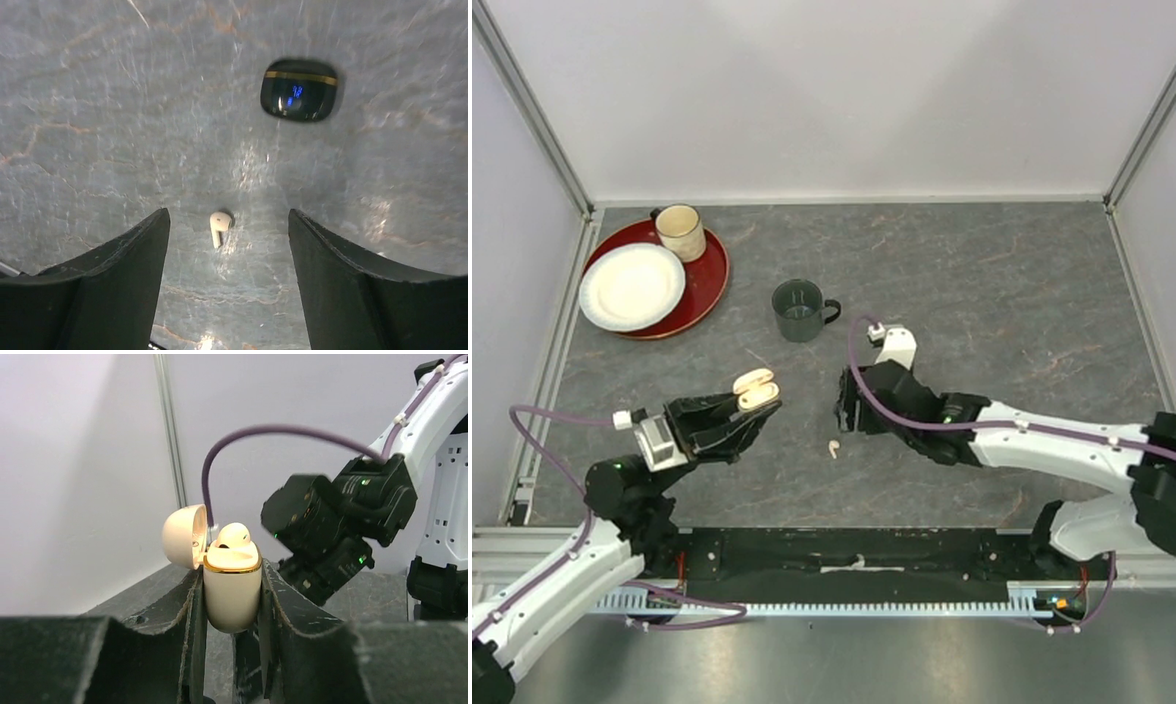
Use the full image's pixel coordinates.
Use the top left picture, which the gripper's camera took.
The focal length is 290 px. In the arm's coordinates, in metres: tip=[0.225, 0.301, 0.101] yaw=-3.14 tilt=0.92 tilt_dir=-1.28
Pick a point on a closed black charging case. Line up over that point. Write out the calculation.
Closed black charging case: pixel (299, 90)
Where the gripper would land: (268, 201)
Gap right in the image ~ 0.029 m
Gap up in the image ~ 0.079 m
Image right, in the arm's axes = (cos(yaw), sin(yaw)) = (cos(-3.14), sin(-3.14)) = (-1.000, -0.002)
Image up, in the arm's axes = (-sin(yaw), cos(yaw)) = (0.002, -1.000)
Move = gap right * image right + gap up * image up = 0.029 * (-1.000, -0.002) + 0.079 * (0.002, -1.000) = (-0.029, -0.079) m
Target = tip + move = (0.225, 0.301) + (-0.029, -0.079) = (0.196, 0.222) m
Length of the move = sqrt((-0.029)**2 + (-0.079)**2) = 0.084 m
Lined up before moving (within 0.02 m)? 0.084 >= 0.02, so no
